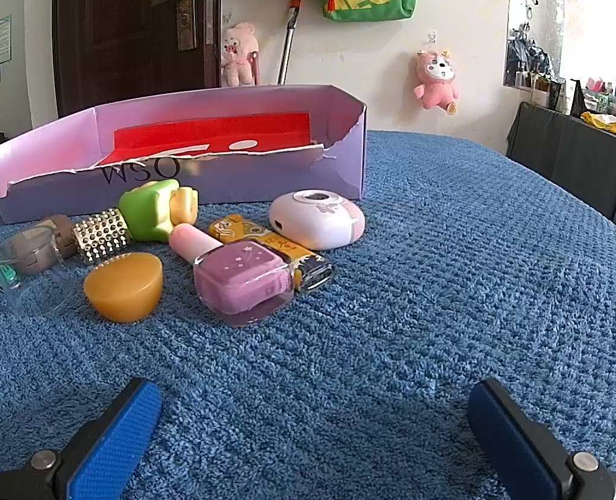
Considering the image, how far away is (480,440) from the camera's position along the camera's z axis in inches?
3.49

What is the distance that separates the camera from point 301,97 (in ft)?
1.39

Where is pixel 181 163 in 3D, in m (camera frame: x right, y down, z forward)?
(-0.085, -0.059, 0.234)

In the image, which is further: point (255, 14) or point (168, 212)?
point (255, 14)

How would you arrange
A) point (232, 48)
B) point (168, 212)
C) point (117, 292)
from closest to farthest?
1. point (117, 292)
2. point (168, 212)
3. point (232, 48)

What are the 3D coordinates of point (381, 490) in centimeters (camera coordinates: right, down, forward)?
(2.0, 6.4, 8.2)

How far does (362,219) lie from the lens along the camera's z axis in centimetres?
19.9

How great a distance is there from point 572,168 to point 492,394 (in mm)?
1278

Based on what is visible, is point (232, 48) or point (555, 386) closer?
point (555, 386)

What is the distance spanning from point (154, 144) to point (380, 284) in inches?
14.99

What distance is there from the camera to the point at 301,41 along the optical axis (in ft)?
3.93

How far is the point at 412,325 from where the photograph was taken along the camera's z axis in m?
0.14

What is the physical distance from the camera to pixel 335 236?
0.19 meters

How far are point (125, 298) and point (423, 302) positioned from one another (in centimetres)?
12.9

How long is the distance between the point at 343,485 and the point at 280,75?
1.31m

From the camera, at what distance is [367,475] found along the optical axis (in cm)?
8.6

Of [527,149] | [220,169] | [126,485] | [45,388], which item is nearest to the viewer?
[126,485]

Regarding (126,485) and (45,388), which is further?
(45,388)

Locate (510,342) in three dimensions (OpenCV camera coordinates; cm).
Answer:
(8.3, 3.7, 13.2)

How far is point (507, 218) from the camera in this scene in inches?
9.79

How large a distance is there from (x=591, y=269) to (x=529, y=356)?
0.11 meters

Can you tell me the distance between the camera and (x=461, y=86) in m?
1.29

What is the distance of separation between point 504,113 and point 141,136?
1.45 metres
